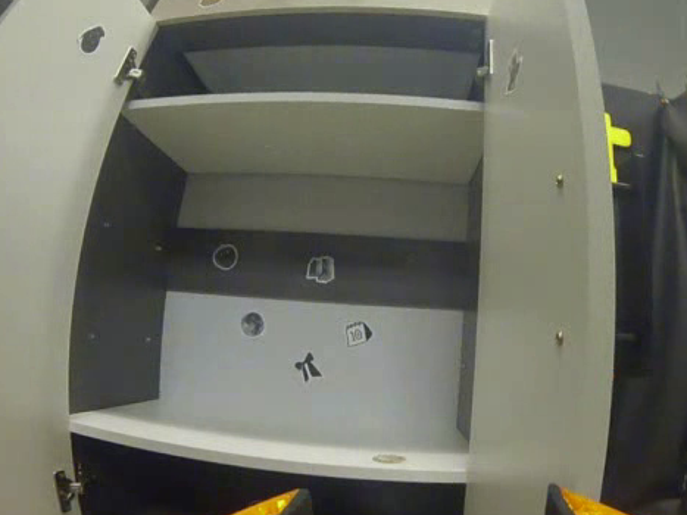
Q1. Depth estimate for the spot at (367, 139), please. Give it in centimetres. Return JSON.
A1. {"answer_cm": 62.1}

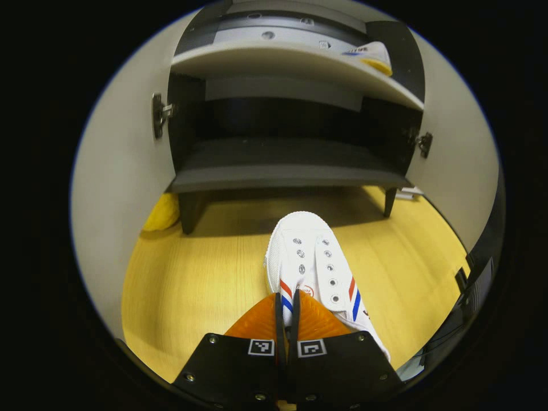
Q2. Depth estimate for the spot at (370, 174), please. Give it in centimetres. Return JSON.
A2. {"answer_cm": 27.6}

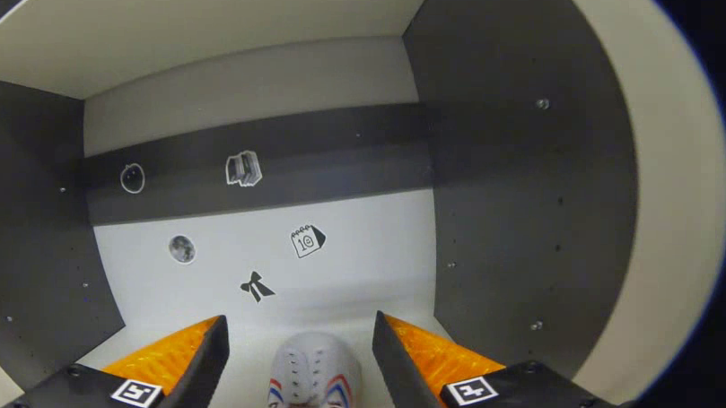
Q3. Depth estimate for the spot at (244, 240), please. Give it in centimetres. Return JSON.
A3. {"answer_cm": 31.4}

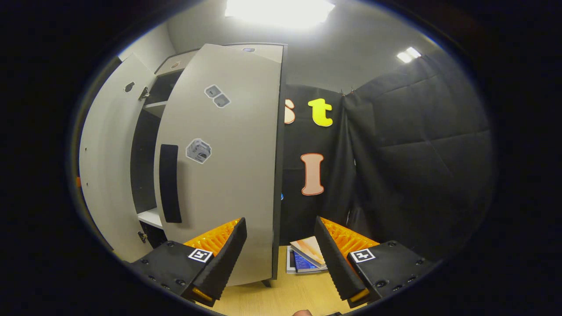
Q4. Depth estimate for the spot at (237, 191), please. Give it in centimetres. Return JSON.
A4. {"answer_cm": 28.0}

